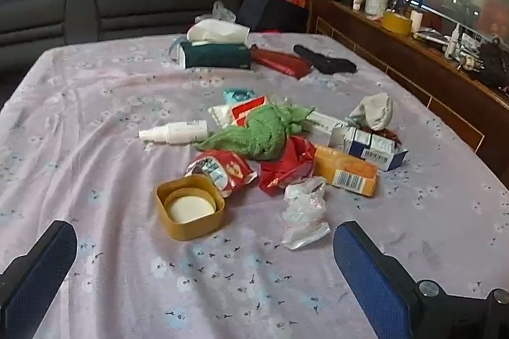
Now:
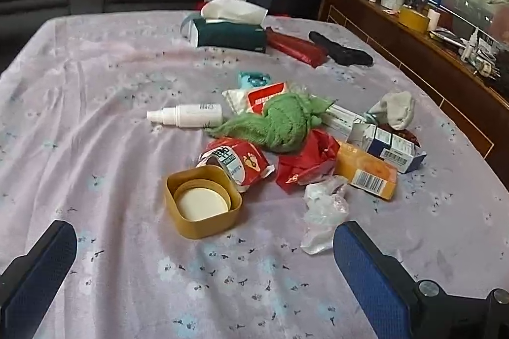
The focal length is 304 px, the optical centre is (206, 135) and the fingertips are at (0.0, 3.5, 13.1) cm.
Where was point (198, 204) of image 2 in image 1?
[186, 210]
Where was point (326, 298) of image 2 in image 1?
[310, 290]
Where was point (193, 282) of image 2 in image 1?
[182, 276]
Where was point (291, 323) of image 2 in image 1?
[274, 312]
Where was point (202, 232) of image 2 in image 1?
[191, 234]
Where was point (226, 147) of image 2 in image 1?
[210, 157]
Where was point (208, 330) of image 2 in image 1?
[196, 319]
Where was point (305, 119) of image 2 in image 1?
[283, 128]
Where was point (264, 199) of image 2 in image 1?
[248, 203]
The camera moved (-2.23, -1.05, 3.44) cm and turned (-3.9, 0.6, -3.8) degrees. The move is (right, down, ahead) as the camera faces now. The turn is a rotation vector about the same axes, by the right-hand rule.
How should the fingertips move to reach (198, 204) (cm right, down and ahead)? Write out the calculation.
In image 1: (186, 210)
Lens distortion: small
Corrected for the turn = (186, 210) rotated by (3.9, -0.6, 3.8) degrees = (179, 187)
Shift in x = 179 − 198 = -19 px
Pixels from centre = 179 − 206 = -27 px
Depth = (focal length × move right − pixels from centre × move ahead) / shift = (304 × (-2.23) − (-27) × 3.44) / (-19) = (-677.92 − (-92.88)) / (-19) = -585.04 / (-19) = 30.8 cm
Right of the camera ≈ -0.8 cm
Down from the camera ≈ 7.2 cm
From the fingertips = (right, down, depth) − fingertips = (-0.8, 7.2, 30.8) − (0.0, 3.5, 13.1) = (-0.8, 3.7, 17.7) cm
If I closed now, would that point be between the fingertips? no
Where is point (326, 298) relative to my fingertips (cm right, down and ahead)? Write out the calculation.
In image 1: (310, 290)
Lens distortion: too large to triangulate
Depth by eye ≈ 23.3 cm
Right of the camera ≈ 11.0 cm
Down from the camera ≈ 15.0 cm
From the fingertips = (right, down, depth) − fingertips = (11.0, 15.0, 23.3) − (0.0, 3.5, 13.1) = (11.0, 11.5, 10.2) cm
If I closed now, would that point be between the fingertips? no
